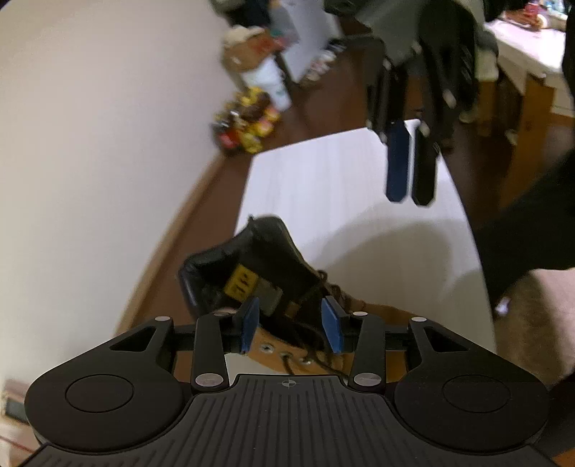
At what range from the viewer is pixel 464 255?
12.38 inches

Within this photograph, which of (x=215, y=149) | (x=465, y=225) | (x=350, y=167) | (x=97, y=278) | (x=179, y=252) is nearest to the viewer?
(x=465, y=225)

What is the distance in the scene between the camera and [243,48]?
63.12 inches

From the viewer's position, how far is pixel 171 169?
158.1cm

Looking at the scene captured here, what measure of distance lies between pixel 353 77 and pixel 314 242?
2295mm

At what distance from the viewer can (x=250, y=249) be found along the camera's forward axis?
0.762ft

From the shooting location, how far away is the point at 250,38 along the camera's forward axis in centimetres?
159.0

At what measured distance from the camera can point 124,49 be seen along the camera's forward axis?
1.047 metres

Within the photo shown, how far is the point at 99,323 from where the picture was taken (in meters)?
1.160

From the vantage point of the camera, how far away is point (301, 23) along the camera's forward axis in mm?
2060

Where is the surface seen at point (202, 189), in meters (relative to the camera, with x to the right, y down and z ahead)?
(-0.624, -0.343, 1.844)

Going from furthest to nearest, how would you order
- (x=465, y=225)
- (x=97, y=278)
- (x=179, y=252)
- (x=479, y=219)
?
(x=179, y=252)
(x=97, y=278)
(x=479, y=219)
(x=465, y=225)

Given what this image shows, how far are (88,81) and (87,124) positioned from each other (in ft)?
0.813

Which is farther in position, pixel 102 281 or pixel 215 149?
pixel 215 149

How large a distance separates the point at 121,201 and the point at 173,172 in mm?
424

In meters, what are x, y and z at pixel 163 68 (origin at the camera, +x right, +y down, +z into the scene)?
(-0.807, -1.088, 1.338)

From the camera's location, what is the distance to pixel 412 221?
1.247 feet

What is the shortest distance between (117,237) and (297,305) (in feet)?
4.689

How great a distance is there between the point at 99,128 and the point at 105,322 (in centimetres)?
107.0

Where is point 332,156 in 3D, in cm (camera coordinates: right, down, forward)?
(8.8, -16.3, 52.5)

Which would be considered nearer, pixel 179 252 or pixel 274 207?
pixel 274 207

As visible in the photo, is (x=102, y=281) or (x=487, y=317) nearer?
(x=487, y=317)

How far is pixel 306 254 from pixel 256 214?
14.8 cm
